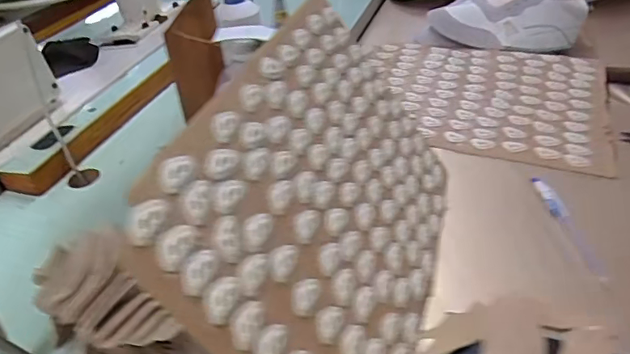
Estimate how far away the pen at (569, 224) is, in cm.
47.4
